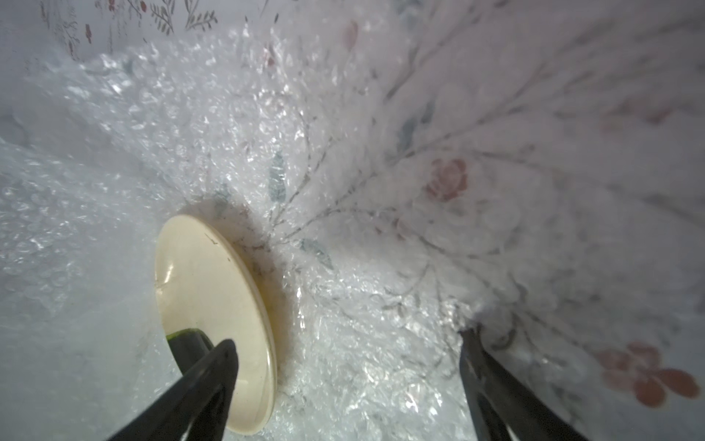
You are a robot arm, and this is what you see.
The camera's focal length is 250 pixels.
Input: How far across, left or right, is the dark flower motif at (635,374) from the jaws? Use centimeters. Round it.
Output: right by 8 centimeters
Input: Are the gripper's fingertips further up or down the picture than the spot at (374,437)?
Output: up
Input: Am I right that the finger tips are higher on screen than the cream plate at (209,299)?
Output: no
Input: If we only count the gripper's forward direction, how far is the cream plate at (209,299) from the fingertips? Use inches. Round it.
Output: ~4 inches
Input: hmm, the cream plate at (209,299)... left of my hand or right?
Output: left
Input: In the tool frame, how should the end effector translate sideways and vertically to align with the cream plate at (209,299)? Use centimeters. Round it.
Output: left by 12 centimeters, then down by 6 centimeters
